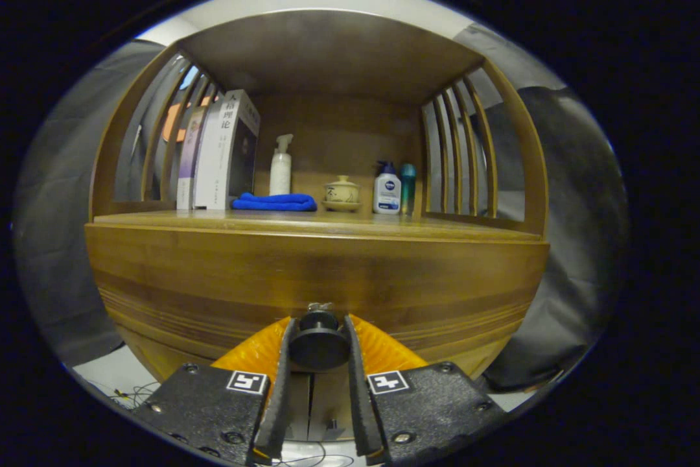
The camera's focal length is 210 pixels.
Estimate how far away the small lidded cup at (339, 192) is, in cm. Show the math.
Real size ≈ 7.1 cm
Edge pixels: (324, 192), (359, 194)
Apparent size = √((359 - 324)² + (194 - 192)²) = 35 px
Distance from the camera = focal length × real size / apparent size = 210 × 7.1 / 35 = 42.6 cm
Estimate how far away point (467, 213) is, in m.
0.341
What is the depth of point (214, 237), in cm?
13.4
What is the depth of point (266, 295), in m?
0.141
